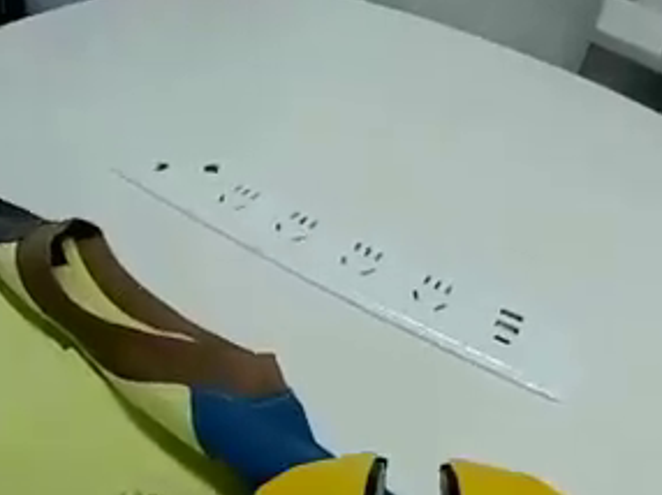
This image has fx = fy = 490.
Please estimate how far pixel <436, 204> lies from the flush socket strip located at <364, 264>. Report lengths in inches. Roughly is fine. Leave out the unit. 3
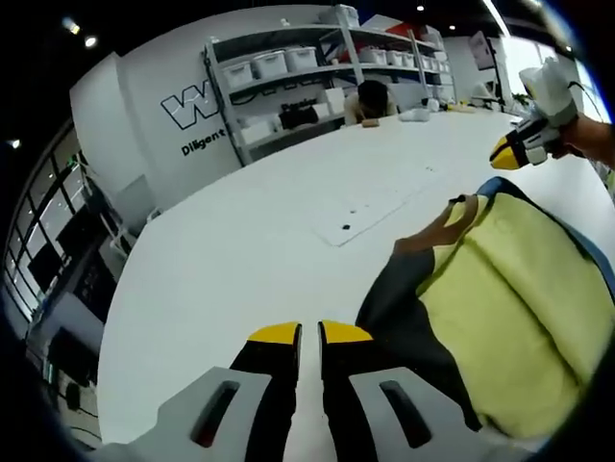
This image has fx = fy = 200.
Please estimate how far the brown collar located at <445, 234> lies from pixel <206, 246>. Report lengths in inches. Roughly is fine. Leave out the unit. 14
